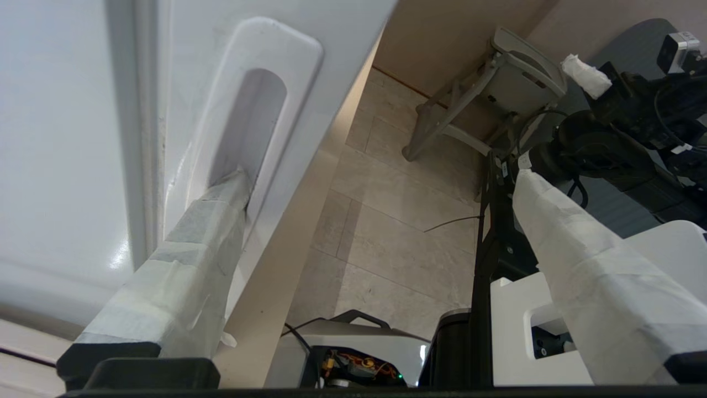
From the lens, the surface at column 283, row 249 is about 41.5 cm away.
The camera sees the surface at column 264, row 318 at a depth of 36.7 cm.
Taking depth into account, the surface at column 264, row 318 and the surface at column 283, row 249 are 8.2 cm apart.
